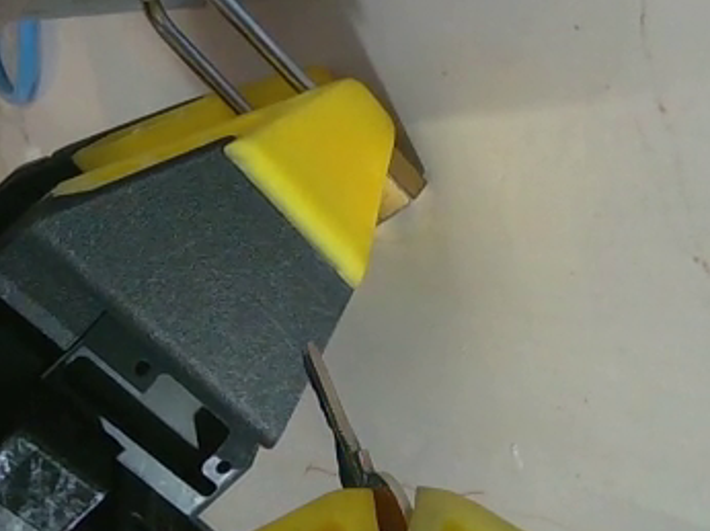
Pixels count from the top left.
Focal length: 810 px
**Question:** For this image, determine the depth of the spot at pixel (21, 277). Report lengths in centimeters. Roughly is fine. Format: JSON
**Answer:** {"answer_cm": 14}

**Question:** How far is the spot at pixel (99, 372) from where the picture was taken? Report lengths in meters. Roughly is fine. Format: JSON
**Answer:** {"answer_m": 0.15}

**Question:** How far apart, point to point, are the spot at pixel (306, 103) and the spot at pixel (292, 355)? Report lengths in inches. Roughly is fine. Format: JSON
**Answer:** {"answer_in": 2}

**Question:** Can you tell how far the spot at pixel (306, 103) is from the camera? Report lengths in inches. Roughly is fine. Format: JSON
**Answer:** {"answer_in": 6}

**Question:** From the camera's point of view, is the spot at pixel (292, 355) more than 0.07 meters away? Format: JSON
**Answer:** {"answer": true}

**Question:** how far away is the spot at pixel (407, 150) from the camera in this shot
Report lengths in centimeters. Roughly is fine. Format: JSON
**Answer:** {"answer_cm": 18}

